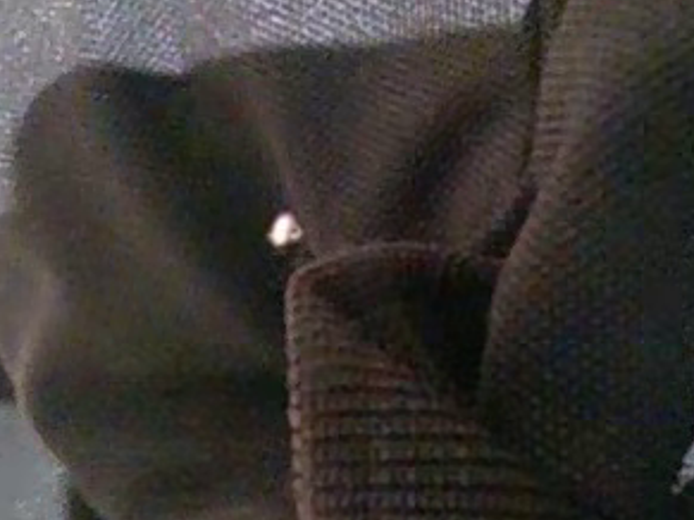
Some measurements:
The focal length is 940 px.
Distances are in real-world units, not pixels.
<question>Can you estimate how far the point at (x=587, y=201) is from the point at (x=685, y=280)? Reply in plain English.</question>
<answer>~0.4 inches</answer>
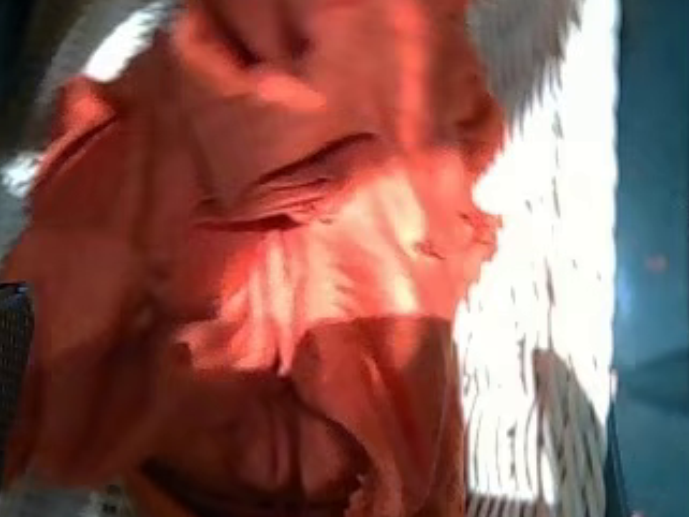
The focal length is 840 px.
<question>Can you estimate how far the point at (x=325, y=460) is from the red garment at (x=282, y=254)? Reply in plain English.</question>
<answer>~2.1 inches</answer>
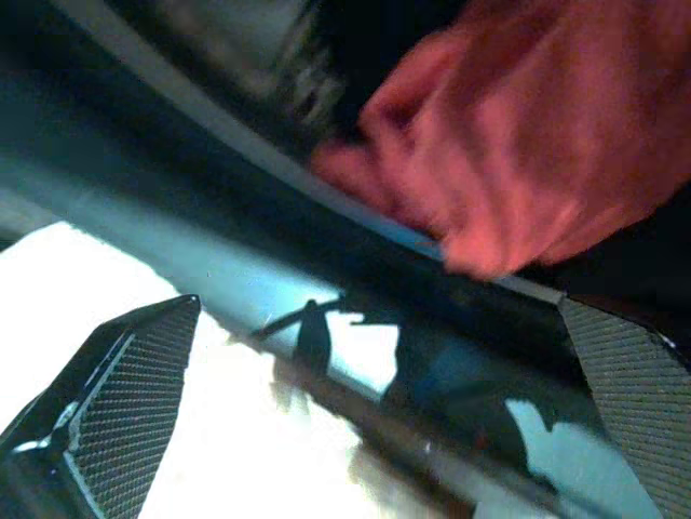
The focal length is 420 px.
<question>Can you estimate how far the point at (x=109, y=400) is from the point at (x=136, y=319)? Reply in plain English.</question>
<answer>~0.7 inches</answer>
